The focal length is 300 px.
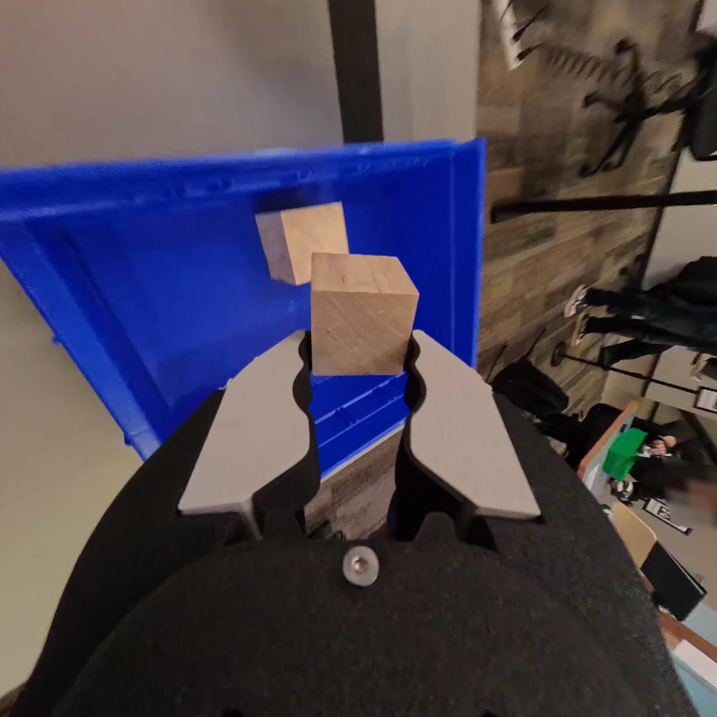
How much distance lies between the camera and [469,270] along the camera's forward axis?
0.907ft

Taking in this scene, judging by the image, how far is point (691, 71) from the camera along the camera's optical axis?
2497 millimetres

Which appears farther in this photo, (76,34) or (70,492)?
(70,492)

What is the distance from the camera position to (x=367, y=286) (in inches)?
4.24

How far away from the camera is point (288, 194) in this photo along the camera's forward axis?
25.0 centimetres

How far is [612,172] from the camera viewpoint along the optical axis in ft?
7.33

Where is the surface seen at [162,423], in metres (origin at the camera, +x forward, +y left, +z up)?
(0.224, 0.146, -0.049)

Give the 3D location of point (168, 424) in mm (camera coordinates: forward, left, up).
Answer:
(234, 148, -51)

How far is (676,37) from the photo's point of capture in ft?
7.06

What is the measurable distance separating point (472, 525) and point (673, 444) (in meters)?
2.84

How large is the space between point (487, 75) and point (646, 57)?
1.76m

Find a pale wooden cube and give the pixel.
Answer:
[359,322]

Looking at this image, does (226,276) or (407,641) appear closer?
(407,641)

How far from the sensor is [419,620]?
0.143 ft

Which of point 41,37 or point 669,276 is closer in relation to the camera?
point 41,37

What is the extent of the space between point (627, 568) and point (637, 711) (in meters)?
0.02

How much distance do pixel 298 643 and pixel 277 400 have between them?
5.6 cm

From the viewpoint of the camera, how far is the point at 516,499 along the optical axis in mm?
64
